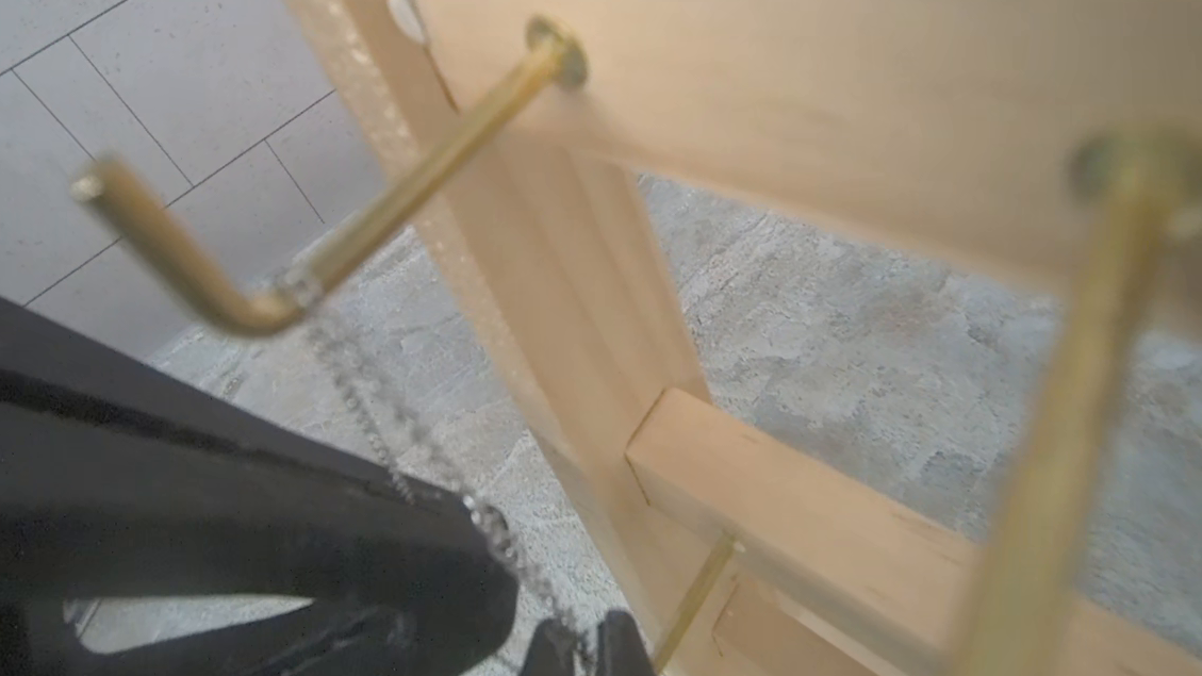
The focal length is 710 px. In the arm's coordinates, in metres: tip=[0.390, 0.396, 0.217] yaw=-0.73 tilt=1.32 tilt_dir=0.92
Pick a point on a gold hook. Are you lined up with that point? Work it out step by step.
Gold hook: pixel (182, 253)
Where the gripper would land if lowered vertically: (585, 645)
Gap right in the image ≈ -0.002 m
Gap up in the image ≈ -0.007 m (measured parallel to the ground, though from here the point appears above the landing spot)
Image right, in the arm's axes = (cos(yaw), sin(yaw)) = (cos(-0.73), sin(-0.73)) = (0.745, -0.667)
Image up, in the arm's axes = (-sin(yaw), cos(yaw)) = (0.667, 0.745)
Move = gap right · image right + gap up · image up = -0.002 · (0.745, -0.667) + (-0.007) · (0.667, 0.745) = (-0.006, -0.004) m
New position = tip + move = (0.390, 0.396) + (-0.006, -0.004) = (0.384, 0.392) m
Distance to move = √((-0.006)² + (-0.004)²) = 0.007 m
Lined up (within 0.02 m)? 0.007 < 0.02, so yes
